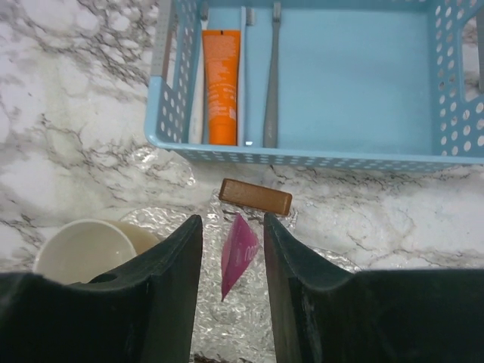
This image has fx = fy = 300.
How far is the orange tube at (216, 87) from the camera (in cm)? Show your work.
Real size ~ 3.5 cm
Endpoints: (205, 87), (237, 87)
Size in pixels = 237 - 205 = 32 px
Distance from the camera = focal length * real size / size in pixels = 300 * 3.5 / 32 = 32.8 cm
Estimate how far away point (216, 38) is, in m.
0.338
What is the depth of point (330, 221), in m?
0.312
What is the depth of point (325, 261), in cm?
8.6
